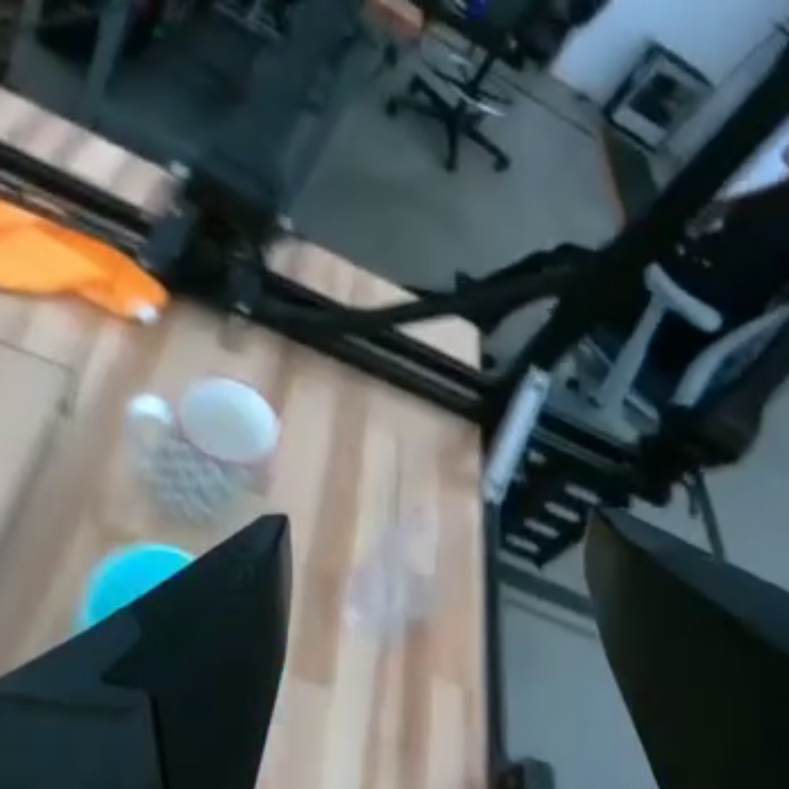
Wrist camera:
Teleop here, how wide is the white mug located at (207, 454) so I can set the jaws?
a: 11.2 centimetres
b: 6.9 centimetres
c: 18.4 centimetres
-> a
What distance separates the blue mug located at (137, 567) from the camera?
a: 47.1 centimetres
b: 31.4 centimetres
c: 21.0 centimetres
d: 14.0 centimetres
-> a
